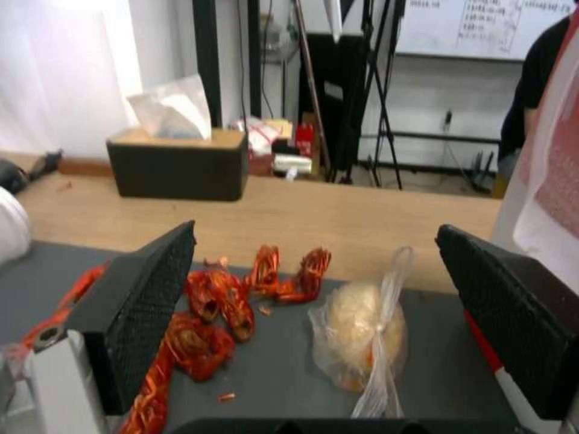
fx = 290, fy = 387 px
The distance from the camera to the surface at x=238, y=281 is 340mm.
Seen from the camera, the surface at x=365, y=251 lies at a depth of 434mm.
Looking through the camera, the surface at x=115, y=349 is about 70mm away.
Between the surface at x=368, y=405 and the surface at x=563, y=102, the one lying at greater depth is the surface at x=368, y=405.
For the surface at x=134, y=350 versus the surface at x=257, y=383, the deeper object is the surface at x=257, y=383.
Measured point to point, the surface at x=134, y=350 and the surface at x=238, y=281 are 264mm apart.
